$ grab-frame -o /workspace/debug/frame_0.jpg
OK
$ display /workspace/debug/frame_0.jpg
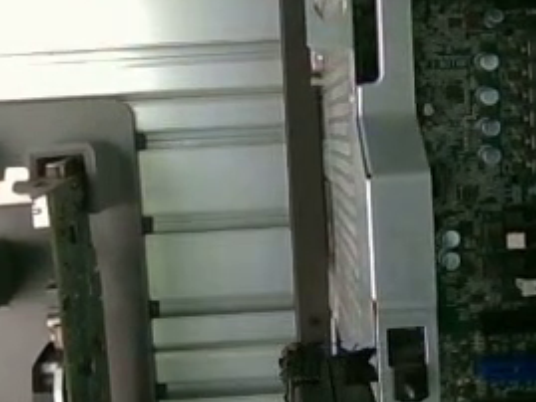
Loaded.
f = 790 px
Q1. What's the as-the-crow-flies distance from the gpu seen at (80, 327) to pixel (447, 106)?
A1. 18 centimetres.

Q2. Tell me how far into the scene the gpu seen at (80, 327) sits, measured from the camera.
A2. 31 centimetres.

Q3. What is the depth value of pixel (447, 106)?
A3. 35 centimetres.

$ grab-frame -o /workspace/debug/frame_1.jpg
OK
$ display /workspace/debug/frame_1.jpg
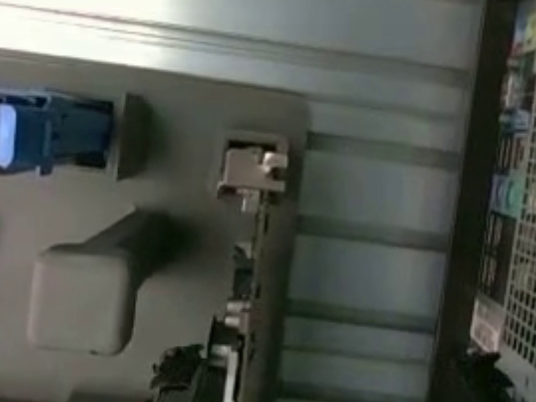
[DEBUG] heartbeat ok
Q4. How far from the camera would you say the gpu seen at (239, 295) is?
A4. 30 centimetres.

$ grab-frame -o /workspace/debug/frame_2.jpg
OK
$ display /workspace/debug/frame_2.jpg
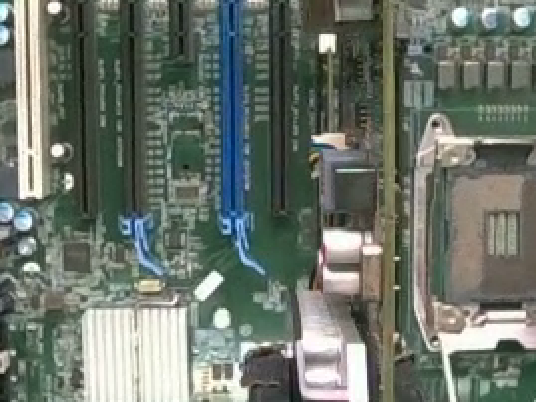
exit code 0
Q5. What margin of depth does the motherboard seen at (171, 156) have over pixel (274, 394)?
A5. 20 centimetres.

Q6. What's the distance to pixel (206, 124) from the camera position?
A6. 33 centimetres.

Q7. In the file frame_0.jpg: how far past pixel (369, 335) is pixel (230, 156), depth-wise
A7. 15 centimetres.

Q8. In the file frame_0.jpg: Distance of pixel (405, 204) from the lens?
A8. 20 centimetres.

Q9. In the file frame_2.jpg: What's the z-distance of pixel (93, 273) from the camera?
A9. 34 centimetres.

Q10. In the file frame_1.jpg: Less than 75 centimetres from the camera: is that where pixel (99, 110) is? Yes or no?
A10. Yes.

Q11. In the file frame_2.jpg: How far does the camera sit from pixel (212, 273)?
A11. 34 centimetres.

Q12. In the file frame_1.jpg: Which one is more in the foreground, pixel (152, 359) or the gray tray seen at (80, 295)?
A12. The gray tray seen at (80, 295).

